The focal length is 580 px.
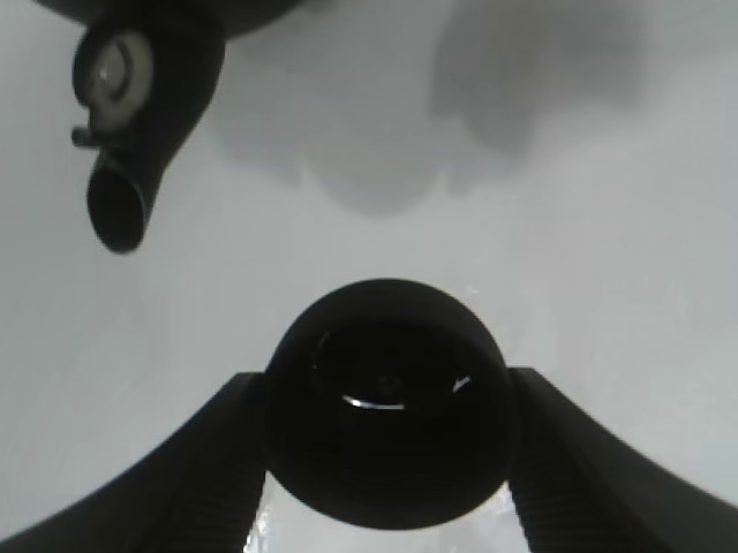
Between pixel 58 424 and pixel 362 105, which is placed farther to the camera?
pixel 58 424

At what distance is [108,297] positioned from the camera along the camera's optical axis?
0.740ft

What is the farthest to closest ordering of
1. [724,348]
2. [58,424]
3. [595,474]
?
[58,424], [724,348], [595,474]

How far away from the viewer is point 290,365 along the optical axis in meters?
0.12

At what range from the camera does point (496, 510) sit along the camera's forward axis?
96 mm

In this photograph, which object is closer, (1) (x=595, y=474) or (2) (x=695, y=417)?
(1) (x=595, y=474)

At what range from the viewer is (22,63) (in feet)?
0.68

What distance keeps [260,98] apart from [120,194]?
8.9 centimetres

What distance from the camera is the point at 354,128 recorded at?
204mm

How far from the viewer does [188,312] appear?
8.83 inches

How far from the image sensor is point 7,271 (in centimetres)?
22.6

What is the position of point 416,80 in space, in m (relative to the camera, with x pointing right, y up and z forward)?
(0.016, 0.061, 0.198)

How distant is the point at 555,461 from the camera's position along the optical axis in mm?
82

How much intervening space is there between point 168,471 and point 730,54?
0.20 meters

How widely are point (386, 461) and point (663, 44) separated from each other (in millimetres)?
159

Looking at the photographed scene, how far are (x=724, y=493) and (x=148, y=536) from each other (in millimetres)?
236

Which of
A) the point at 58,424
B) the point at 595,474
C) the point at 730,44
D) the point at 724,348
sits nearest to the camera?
the point at 595,474

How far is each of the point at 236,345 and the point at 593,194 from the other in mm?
143

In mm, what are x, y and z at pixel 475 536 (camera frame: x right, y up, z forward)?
(44, -115, 239)

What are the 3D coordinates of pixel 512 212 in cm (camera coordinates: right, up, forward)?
(5.1, 1.6, 20.6)

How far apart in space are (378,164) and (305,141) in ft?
0.09

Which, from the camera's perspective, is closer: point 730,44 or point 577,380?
point 730,44

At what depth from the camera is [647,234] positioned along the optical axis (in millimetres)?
204
